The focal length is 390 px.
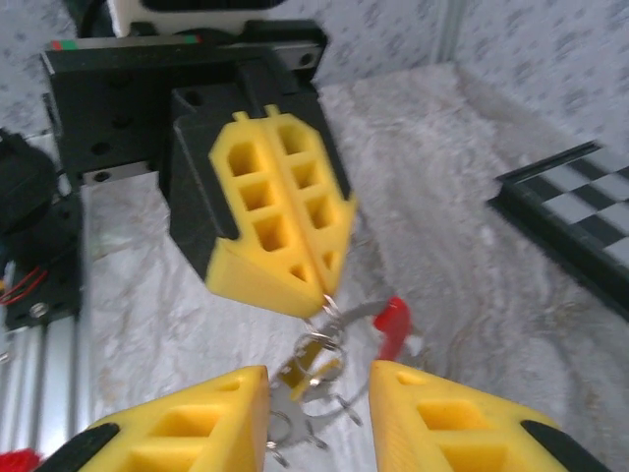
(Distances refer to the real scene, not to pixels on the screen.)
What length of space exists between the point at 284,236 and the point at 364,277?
1.030ft

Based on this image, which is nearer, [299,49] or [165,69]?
[165,69]

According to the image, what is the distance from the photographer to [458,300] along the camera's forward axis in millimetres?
402

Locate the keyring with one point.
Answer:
[392, 323]

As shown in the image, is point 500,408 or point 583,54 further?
point 583,54

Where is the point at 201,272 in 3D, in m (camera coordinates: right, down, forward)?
(-0.039, 0.012, 0.130)

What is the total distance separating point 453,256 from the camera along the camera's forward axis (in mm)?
443

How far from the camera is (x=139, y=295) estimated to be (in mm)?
413

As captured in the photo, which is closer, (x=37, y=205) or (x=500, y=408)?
(x=500, y=408)

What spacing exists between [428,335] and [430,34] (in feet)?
2.27

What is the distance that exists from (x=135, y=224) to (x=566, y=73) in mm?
694

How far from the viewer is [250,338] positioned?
0.38m

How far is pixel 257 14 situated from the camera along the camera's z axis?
135 millimetres

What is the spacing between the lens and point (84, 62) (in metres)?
0.10

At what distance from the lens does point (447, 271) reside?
0.43m

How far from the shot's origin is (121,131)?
12.3cm

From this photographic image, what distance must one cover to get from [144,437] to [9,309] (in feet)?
1.44

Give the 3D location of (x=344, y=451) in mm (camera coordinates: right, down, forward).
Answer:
(23, 173, 306)
